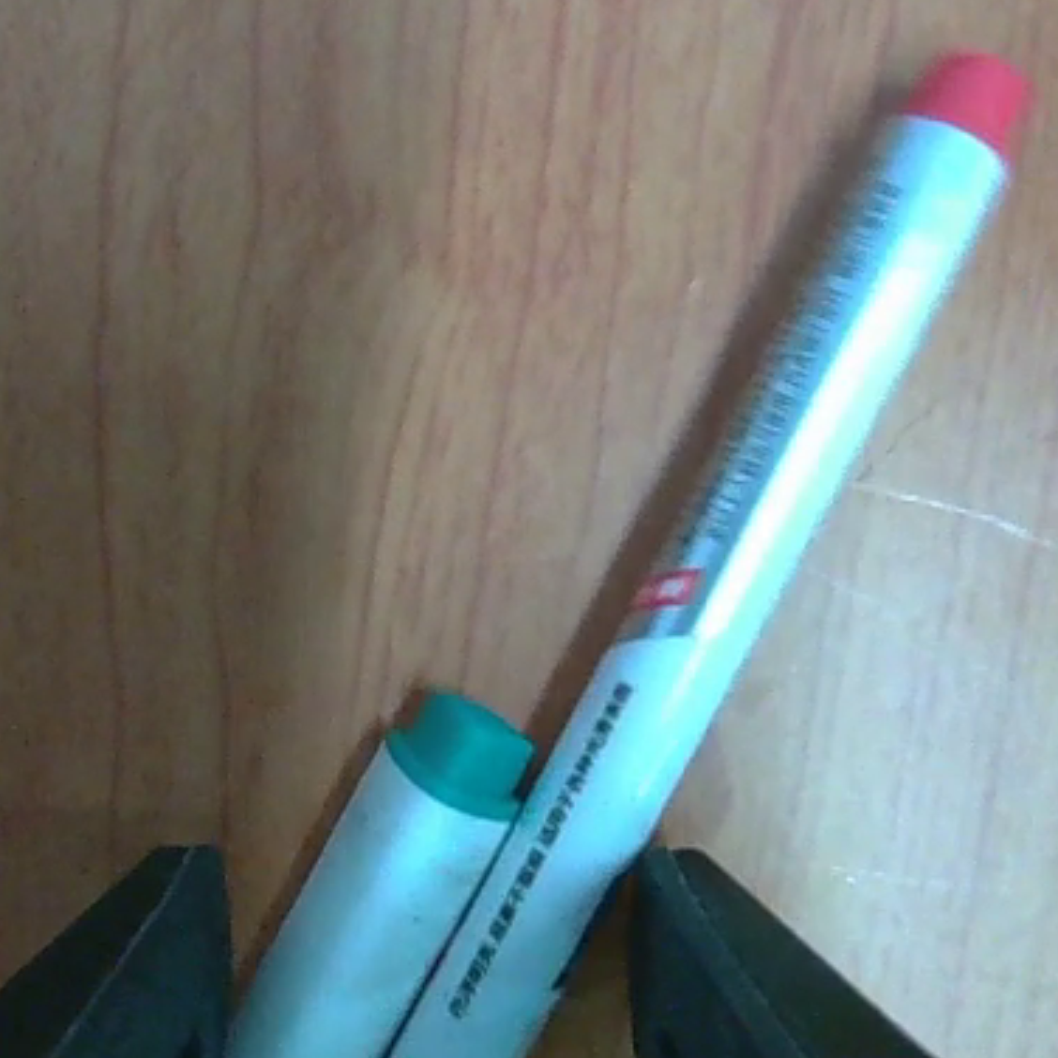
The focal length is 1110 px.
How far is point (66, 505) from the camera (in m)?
0.102
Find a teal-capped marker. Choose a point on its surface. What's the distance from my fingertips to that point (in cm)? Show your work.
Where the fingertips would meet: pixel (433, 917), depth ≈ 9.5 cm
Teal-capped marker: pixel (409, 853), depth ≈ 9.1 cm
Forward = object depth - fingertip depth = 9.1 - 9.5 = -0.4 cm
Right of the fingertips ≈ -0.2 cm
Down from the fingertips ≈ -0.7 cm
Total distance = √(forward² + right² + down²) = √((-0.4)² + (-0.2)² + (-0.7)²) = 0.8 cm
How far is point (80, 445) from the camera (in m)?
0.102
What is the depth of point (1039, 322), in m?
0.098
